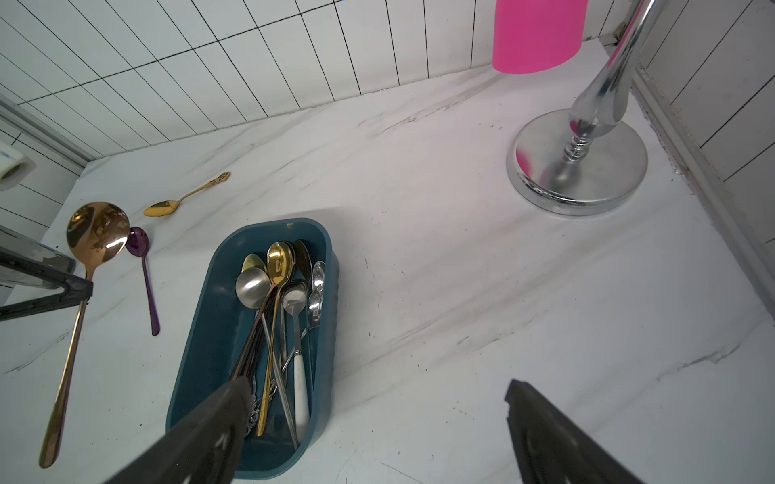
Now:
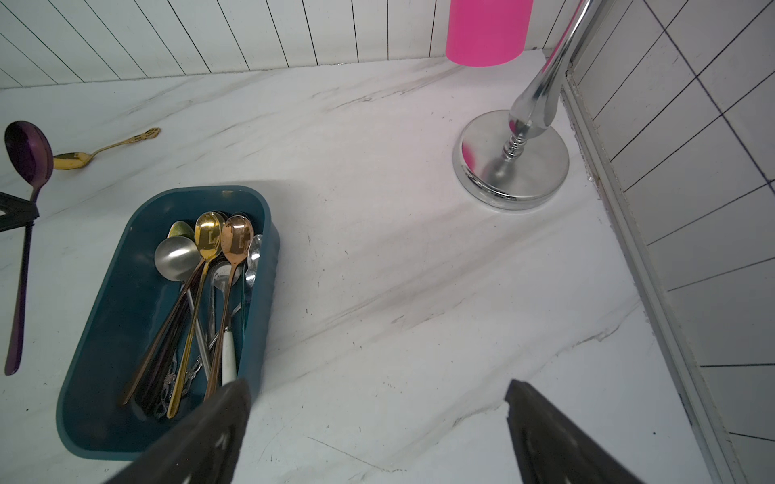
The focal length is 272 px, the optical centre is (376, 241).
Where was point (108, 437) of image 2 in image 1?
hidden
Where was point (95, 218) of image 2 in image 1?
[183, 255]
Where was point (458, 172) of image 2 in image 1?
[514, 180]
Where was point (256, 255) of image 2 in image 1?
[318, 282]
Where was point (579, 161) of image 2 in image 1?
[660, 153]
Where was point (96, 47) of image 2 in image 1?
[179, 111]
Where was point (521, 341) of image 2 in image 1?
[609, 363]
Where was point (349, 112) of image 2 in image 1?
[395, 134]
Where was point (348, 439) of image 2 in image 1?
[421, 467]
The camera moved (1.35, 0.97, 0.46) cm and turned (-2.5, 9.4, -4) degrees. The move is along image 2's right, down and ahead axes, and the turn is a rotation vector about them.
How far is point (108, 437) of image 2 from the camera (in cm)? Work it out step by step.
Same point in image 1: hidden, so can't triangulate
Depth ≈ 24.7 cm
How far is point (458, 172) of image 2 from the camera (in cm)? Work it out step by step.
Same point in image 1: (514, 180)
Lens distortion: small
With the camera's turn undone = (514, 180) rotated by (2.5, -9.4, 4) degrees = (467, 180)
Parallax in x = 467 − 458 = 9 px, too small to triangulate
Depth ≈ 37.9 cm
